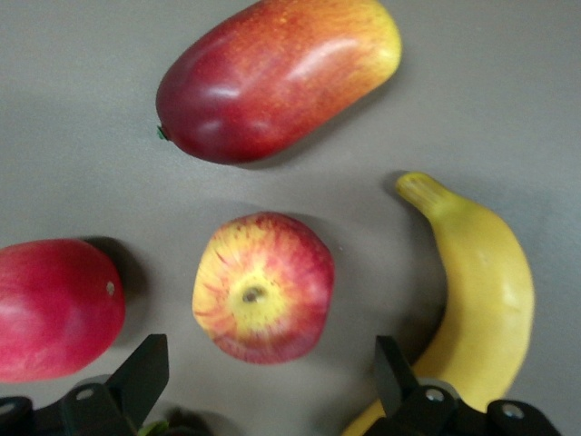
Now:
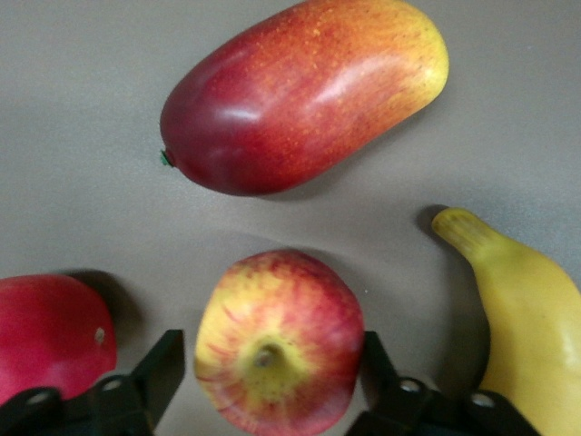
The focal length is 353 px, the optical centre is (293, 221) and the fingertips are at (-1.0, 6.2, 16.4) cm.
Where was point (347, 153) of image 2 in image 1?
[315, 124]
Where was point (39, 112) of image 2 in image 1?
[49, 97]
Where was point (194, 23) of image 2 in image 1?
[184, 14]
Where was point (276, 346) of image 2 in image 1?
[261, 286]
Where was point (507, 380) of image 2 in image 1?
[457, 315]
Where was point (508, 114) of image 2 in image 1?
[461, 89]
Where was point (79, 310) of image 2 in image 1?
[92, 266]
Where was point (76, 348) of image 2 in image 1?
[91, 296]
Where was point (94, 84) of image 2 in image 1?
[97, 71]
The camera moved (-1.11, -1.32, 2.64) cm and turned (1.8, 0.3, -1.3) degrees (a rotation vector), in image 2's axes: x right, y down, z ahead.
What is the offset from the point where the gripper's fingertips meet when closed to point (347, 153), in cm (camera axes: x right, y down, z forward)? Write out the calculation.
Match in image 1: (315, 124)
Lens distortion: small
Without the rotation = (315, 124) rotated by (-1.8, -0.3, 1.3) degrees = (315, 136)
Shift in x = 315 - 347 = -32 px
Pixels from centre = 315 - 293 = 22 px
Depth = (focal length · move right - pixels from centre · move ahead) / shift = (353 · (-1.11) - 22 · 2.64) / (-32) = (-391.83 - 58.08) / (-32) = -449.91 / (-32) = 14.1 cm
Right of the camera = (x - centre x) · depth / focal length = (347 - 293) · 14.1 / 353 = 2.2 cm
Down from the camera = (y - centre y) · depth / focal length = (153 - 221) · 14.1 / 353 = -2.7 cm
Offset = (right, down, depth) - fingertips = (2.2, -2.7, 14.1) - (-1.0, 6.2, 16.4) = (3.2, -8.9, -2.3) cm
Between the fingers? no
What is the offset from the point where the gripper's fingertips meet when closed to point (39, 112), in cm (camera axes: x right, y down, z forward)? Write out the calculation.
Match in image 1: (49, 97)
Lens distortion: small
Without the rotation = (49, 97) rotated by (-1.8, -0.3, 1.3) degrees = (52, 103)
Shift in x = 52 - 39 = 13 px
Pixels from centre = 52 - 293 = -241 px
Depth = (focal length · move right - pixels from centre · move ahead) / shift = (353 · (-1.11) - (-241) · 2.64) / 13 = (-391.83 - (-636.24)) / 13 = 244.41 / 13 = 18.8 cm
Right of the camera ≈ -13.7 cm
Down from the camera ≈ -5.9 cm
Offset = (right, down, depth) - fingertips = (-13.7, -5.9, 18.8) - (-1.0, 6.2, 16.4) = (-12.7, -12.1, 2.4) cm
Between the fingers? no
